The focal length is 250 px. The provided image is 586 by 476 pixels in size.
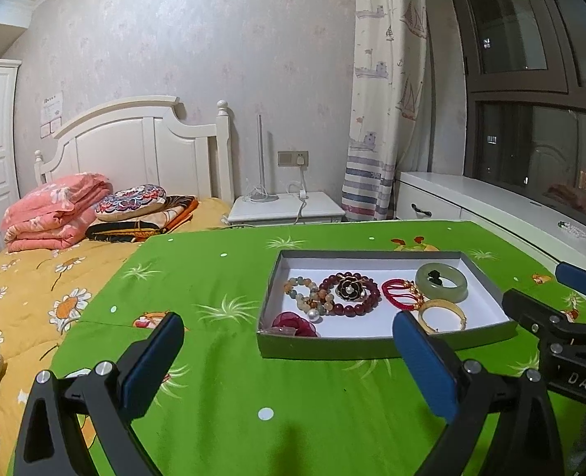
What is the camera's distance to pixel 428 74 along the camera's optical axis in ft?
2.663

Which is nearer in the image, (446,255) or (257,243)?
(446,255)

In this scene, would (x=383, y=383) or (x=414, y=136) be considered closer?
(x=383, y=383)

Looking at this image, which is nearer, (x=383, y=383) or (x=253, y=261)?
(x=383, y=383)

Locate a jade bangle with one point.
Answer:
(440, 281)

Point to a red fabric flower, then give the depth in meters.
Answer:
(293, 327), 0.220 meters

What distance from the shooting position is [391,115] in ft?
2.804

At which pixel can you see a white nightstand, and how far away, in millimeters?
(285, 210), 1170 millimeters

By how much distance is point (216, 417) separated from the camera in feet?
0.520

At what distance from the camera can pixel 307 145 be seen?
139.6cm

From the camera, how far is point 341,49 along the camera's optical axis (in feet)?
3.844

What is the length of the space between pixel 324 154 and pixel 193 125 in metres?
0.781

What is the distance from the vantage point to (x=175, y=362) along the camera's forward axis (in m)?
0.207

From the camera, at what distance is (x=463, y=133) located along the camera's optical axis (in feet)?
3.101

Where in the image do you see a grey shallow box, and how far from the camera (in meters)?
(376,349), 0.206 meters

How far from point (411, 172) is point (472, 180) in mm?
318

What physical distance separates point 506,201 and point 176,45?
173.8cm

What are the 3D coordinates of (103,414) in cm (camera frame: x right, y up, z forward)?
(-5.1, -4.7, 4.1)

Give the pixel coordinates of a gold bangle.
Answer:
(440, 314)

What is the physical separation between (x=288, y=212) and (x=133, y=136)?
3.414 feet

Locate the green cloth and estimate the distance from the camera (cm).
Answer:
(248, 384), 19.2 cm

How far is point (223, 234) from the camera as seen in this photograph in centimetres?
50.5

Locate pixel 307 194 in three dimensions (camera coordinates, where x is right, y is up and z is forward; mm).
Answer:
(82, 252, 1449)
